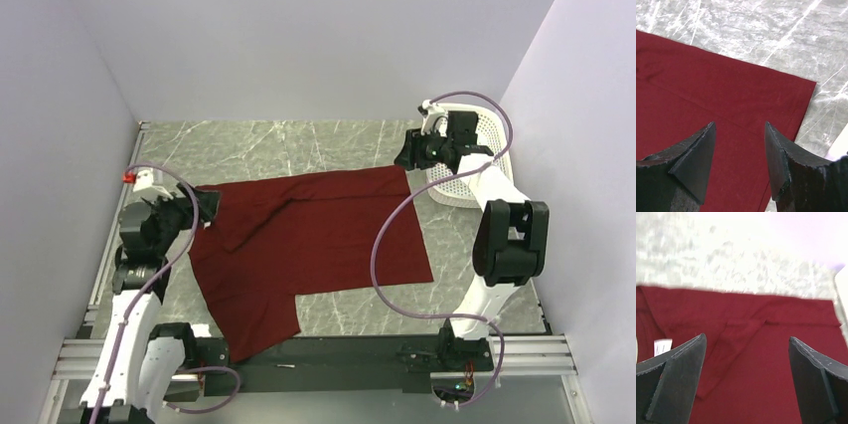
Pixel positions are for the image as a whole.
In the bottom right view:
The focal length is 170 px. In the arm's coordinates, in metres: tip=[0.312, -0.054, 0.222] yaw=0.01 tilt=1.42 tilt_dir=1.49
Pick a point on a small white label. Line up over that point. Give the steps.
Small white label: pixel (663, 346)
Spot straight below the gripper: (691, 378)
Gap right in the image ≈ -0.059 m
Gap up in the image ≈ 0.048 m
Image right, in the arm's axes = (cos(yaw), sin(yaw)) = (cos(0.01), sin(0.01)) = (1.000, 0.010)
Image up, in the arm's axes = (-sin(yaw), cos(yaw)) = (-0.010, 1.000)
Move = gap right × image right + gap up × image up = -0.059 × (1.000, 0.010) + 0.048 × (-0.010, 1.000) = (-0.059, 0.047) m
Target = tip + move = (0.312, -0.054) + (-0.059, 0.047) = (0.253, -0.007) m
Distance to move = √((-0.059)² + 0.047²) = 0.075 m
Lined up already (within 0.02 m)? 0.075 ≥ 0.02, so no
